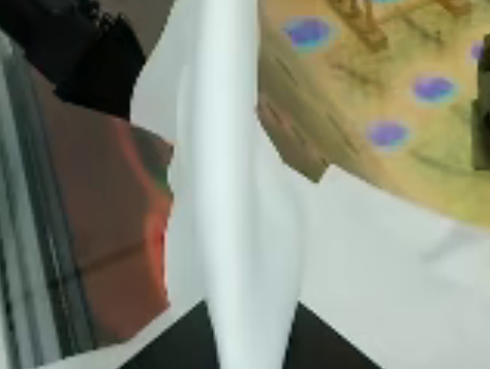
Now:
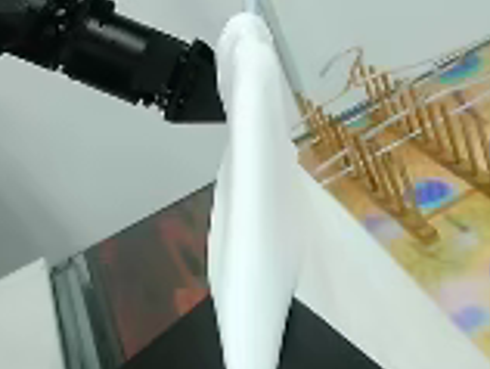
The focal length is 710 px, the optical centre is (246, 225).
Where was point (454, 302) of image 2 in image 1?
[394, 113]
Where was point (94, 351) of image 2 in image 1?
[14, 128]
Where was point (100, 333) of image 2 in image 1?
[21, 110]
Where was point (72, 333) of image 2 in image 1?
out of view
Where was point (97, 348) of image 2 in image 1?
[17, 125]
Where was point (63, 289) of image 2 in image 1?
out of view
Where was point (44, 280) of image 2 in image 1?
out of view
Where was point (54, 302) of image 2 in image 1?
out of view
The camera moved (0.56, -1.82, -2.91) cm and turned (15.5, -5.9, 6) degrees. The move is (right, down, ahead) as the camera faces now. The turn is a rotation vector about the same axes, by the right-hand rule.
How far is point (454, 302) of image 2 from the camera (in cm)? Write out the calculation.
Match in image 1: (394, 113)
Lens distortion: small
With the camera's turn undone = (394, 113) rotated by (-15.5, 5.9, -6) degrees = (468, 287)
Parallax in y = 287 - 302 = -15 px
Pixels from centre = 287 - 225 = 62 px
Depth = (focal length × move down - pixels from centre × move ahead) / parallax = (710 × (-1.82) - 62 × (-2.91)) / (-15) = (-1292.2 - (-180.42)) / (-15) = -1111.78 / (-15) = 74.1 cm
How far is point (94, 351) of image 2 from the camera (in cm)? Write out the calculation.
Match in image 1: (14, 128)
Lens distortion: small
With the camera's turn undone = (14, 128) rotated by (-15.5, 5.9, -6) degrees = (93, 342)
Parallax in y = 342 - 351 = -9 px, too small to triangulate
Depth by eye ≈ 95.2 cm
